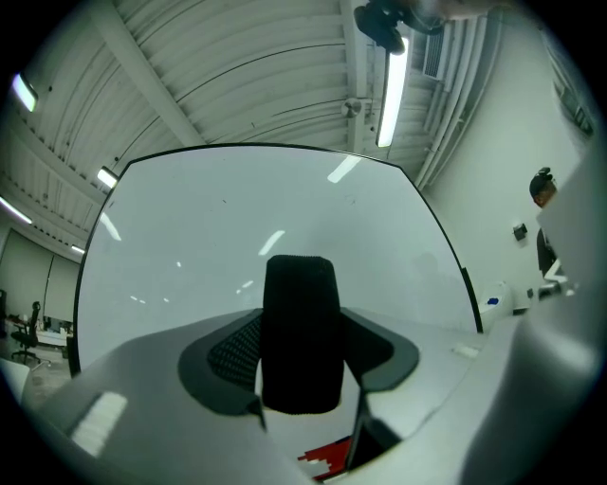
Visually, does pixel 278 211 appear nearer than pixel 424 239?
Yes

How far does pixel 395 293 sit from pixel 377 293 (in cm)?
4.9

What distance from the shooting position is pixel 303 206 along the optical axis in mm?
320

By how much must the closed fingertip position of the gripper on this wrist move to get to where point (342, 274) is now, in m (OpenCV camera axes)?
(0.069, 0.010, 0.155)

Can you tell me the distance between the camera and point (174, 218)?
232 mm

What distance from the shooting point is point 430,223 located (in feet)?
1.403

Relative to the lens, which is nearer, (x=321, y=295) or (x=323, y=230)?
(x=321, y=295)

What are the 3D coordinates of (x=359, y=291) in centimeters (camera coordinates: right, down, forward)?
(11.0, 9.6, 25.6)

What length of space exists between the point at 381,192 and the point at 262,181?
0.375 m

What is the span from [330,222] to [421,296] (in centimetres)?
29.3

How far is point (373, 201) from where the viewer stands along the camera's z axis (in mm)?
393

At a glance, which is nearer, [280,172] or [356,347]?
[356,347]

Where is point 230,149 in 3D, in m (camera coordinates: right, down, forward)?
(-0.215, -0.277, 0.358)

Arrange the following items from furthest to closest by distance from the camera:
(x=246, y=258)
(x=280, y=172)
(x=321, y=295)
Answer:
(x=280, y=172)
(x=246, y=258)
(x=321, y=295)

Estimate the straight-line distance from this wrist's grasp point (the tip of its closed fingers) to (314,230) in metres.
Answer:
0.202

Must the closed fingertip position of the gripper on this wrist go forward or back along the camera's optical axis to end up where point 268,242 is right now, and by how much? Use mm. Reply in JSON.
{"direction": "forward", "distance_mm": 150}

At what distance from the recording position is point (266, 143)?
1.313 feet

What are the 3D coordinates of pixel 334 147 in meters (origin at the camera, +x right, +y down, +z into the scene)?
(0.391, -1.174, 1.571)

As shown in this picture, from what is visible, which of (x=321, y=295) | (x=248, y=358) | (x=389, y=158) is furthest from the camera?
(x=389, y=158)

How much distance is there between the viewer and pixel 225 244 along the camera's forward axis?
23.8 cm

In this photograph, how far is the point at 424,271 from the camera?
1.042 ft

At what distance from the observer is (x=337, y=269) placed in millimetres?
267

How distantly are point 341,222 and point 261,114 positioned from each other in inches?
58.74

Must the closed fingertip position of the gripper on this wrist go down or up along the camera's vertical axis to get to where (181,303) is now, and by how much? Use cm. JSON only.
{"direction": "down", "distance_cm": 4.5}

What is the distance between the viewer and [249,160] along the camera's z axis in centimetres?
35.2

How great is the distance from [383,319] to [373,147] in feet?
7.038

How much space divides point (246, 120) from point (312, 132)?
706 mm
